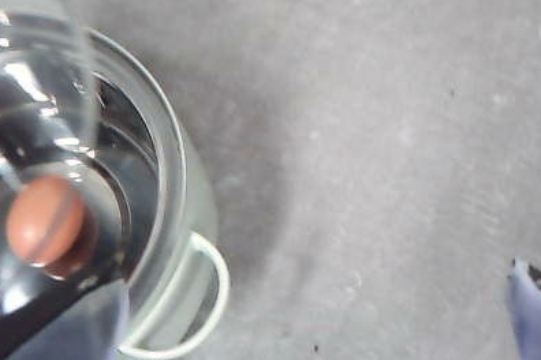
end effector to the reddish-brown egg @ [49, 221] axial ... 0.23 metres.
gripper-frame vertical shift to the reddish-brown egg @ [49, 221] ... Down: 0.10 metres.
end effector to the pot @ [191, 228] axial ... 0.19 metres.
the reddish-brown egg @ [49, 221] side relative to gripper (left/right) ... Left.
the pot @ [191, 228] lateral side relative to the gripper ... Left.
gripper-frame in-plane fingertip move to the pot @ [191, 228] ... Left: 0.07 metres, down: 0.09 metres.
